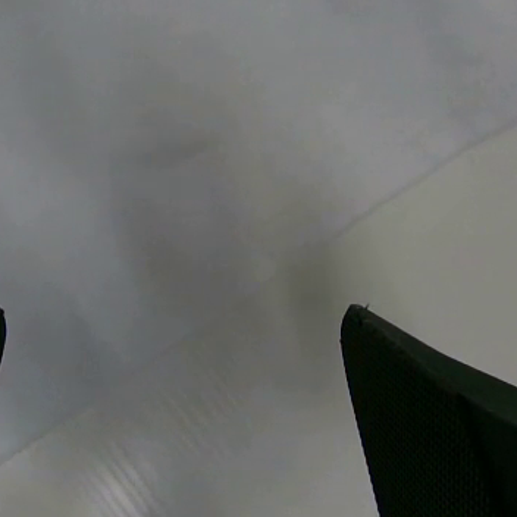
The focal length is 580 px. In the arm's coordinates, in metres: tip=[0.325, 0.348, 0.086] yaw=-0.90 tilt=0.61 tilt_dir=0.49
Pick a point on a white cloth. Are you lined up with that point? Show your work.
White cloth: at (74, 107)
Spot straight below the gripper: (156, 245)
Gap right in the image ≈ -0.027 m
Gap up in the image ≈ 0.051 m
Image right, in the arm's axes = (cos(yaw), sin(yaw)) = (cos(-0.90), sin(-0.90)) = (0.622, -0.783)
Image up, in the arm's axes = (-sin(yaw), cos(yaw)) = (0.783, 0.622)
Move = gap right × image right + gap up × image up = -0.027 × (0.622, -0.783) + 0.051 × (0.783, 0.622) = (0.023, 0.053) m
Goal = tip + move = (0.325, 0.348) + (0.023, 0.053) = (0.348, 0.401) m
Distance to move = √(0.023² + 0.053²) = 0.058 m
Lined up (within 0.02 m)? 0.058 ≥ 0.02, so no
